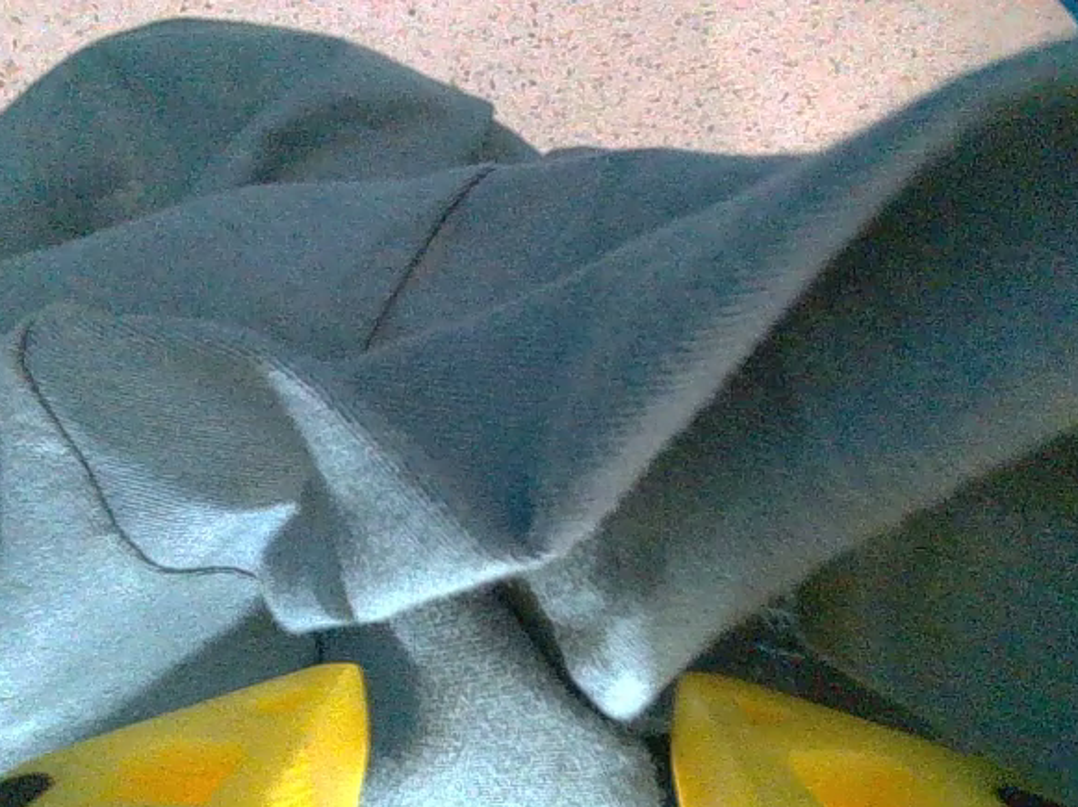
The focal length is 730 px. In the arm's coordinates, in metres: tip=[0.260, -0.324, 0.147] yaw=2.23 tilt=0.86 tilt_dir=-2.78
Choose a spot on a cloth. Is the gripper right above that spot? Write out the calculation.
Cloth: at (305, 371)
Where the gripper would land: (518, 709)
Error right in the picture ~ -0.031 m
Error up in the picture ~ 0.034 m
Picture right, in the arm's axes = (cos(yaw), sin(yaw)) = (cos(2.23), sin(2.23)) = (-0.612, 0.790)
Picture up, in the arm's axes = (-sin(yaw), cos(yaw)) = (-0.790, -0.612)
Move = error right * picture right + error up * picture up = -0.031 * (-0.612, 0.790) + 0.034 * (-0.790, -0.612) = (-0.008, -0.045) m
New position = tip + move = (0.260, -0.324) + (-0.008, -0.045) = (0.252, -0.369) m
Length of the move = sqrt((-0.008)**2 + (-0.045)**2) = 0.046 m
Lined up (within 0.02 m)? 0.046 >= 0.02, so no
